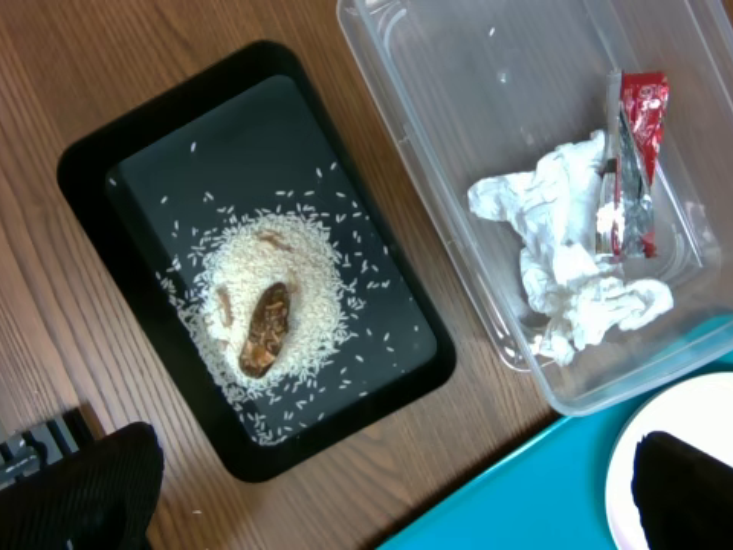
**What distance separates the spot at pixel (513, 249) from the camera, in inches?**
14.7 inches

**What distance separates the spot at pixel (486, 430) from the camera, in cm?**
39.1 centimeters

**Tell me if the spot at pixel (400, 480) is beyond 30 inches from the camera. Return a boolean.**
False

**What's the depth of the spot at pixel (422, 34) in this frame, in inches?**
14.5 inches

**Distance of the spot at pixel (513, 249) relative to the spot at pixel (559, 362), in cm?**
9.1 centimeters

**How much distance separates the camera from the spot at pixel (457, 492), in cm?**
39.1 centimeters

